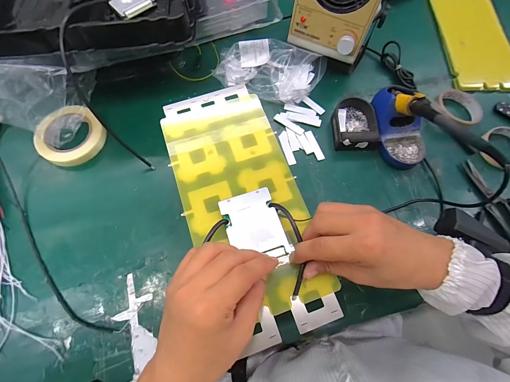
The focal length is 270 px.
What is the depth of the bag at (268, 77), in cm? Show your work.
Edges: (222, 52), (316, 85)
Physical size across the view: about 19.9 cm
Apparent size = sqrt((316 - 222)^2 + (85 - 52)^2) = 100 px
Depth = focal length * physical size / apparent size = 270 * 19.9 / 100 = 53.7 cm
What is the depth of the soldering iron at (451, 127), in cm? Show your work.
Edges: (394, 102), (509, 162)
Physical size across the view: about 19.1 cm
Apparent size = sqrt((509 - 394)^2 + (162 - 102)^2) = 130 px
Depth = focal length * physical size / apparent size = 270 * 19.1 / 130 = 39.7 cm
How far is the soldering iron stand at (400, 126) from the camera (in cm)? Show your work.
Edges: (392, 85), (406, 169)
Physical size across the view: about 15.6 cm
Apparent size = sqrt((406 - 392)^2 + (169 - 85)^2) = 85 px
Depth = focal length * physical size / apparent size = 270 * 15.6 / 85 = 49.6 cm
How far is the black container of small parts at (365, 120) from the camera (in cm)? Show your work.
Edges: (354, 97), (354, 150)
Physical size across the view: about 10.0 cm
Apparent size = 150 - 97 = 53 px
Depth = focal length * physical size / apparent size = 270 * 10.0 / 53 = 50.9 cm
